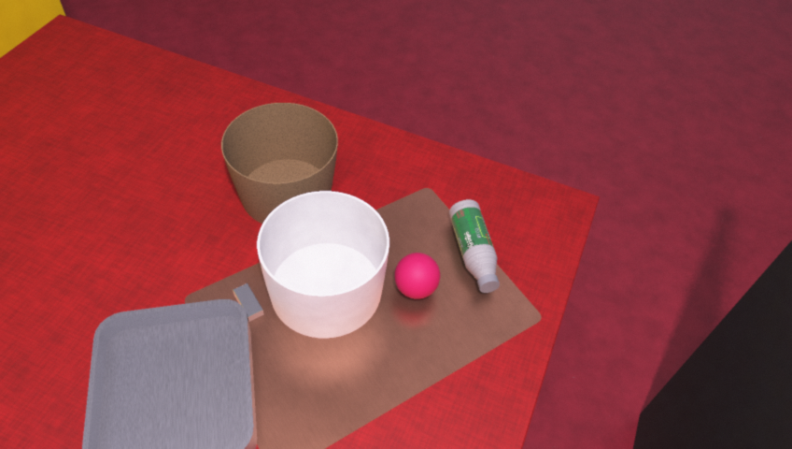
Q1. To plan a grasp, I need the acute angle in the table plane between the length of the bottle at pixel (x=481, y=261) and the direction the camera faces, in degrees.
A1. 15

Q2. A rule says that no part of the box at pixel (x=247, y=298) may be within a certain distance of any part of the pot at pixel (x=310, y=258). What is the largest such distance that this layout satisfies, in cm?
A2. 1.5

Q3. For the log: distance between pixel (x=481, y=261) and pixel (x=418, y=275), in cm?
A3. 10.4

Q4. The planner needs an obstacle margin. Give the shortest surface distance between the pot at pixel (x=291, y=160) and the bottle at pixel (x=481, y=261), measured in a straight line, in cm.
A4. 19.1

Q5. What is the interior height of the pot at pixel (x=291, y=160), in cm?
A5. 11.3

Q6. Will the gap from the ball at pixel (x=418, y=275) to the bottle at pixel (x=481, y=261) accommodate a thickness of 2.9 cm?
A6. Yes

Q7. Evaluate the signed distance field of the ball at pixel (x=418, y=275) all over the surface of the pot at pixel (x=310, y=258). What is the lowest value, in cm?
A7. 1.5

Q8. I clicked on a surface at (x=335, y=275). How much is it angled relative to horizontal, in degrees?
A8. 0

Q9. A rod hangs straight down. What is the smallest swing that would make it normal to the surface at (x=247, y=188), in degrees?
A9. 84

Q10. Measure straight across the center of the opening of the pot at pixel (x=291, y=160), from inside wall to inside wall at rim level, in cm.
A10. 17.0

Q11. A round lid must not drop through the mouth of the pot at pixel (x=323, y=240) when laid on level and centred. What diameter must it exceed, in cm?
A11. 16.9

